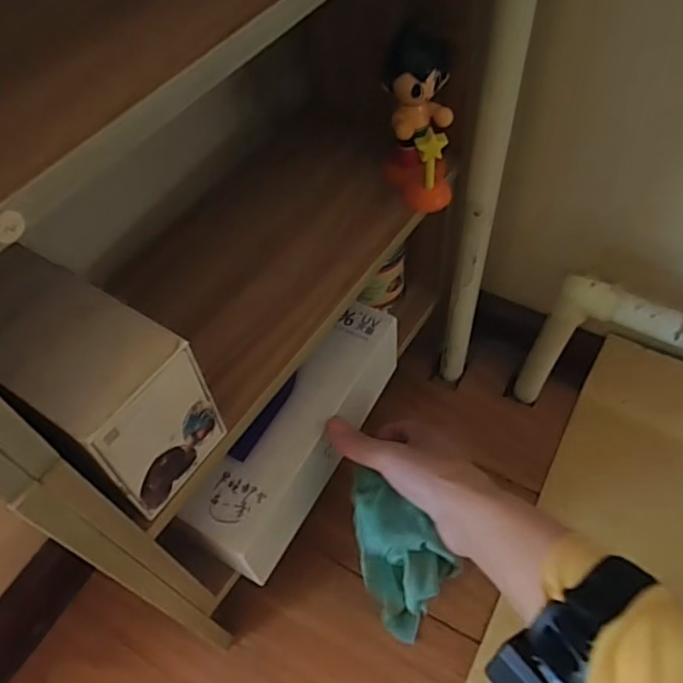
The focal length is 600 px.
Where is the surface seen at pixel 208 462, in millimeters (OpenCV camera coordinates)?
(-72, 66, 323)

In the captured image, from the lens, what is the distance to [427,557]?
38.1 centimetres

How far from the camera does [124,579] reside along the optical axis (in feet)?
1.009

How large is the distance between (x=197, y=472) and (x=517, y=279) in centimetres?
35.5

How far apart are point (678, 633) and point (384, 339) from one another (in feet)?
0.879

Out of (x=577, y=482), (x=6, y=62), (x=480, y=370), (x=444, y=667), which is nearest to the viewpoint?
(x=6, y=62)

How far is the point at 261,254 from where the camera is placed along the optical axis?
1.333 ft

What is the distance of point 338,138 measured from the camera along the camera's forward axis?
478mm

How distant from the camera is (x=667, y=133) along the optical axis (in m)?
0.435

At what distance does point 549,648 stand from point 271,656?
0.277 m

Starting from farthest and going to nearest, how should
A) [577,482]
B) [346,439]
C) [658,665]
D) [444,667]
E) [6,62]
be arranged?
[577,482]
[444,667]
[346,439]
[658,665]
[6,62]

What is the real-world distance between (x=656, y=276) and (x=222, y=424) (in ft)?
1.223

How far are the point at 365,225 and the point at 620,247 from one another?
226 mm

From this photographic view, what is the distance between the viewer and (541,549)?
11.77 inches

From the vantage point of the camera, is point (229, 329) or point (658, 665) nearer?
point (658, 665)

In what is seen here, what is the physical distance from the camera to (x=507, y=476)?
0.566 metres

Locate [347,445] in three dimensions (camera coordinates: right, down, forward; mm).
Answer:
(4, 69, 396)

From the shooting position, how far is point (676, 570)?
52.2cm

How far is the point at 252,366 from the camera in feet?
1.165

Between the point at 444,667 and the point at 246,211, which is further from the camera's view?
the point at 444,667

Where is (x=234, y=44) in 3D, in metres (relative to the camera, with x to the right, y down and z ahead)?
(-0.038, -0.106, 0.213)

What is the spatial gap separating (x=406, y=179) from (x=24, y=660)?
493mm

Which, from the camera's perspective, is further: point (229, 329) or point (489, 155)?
point (489, 155)
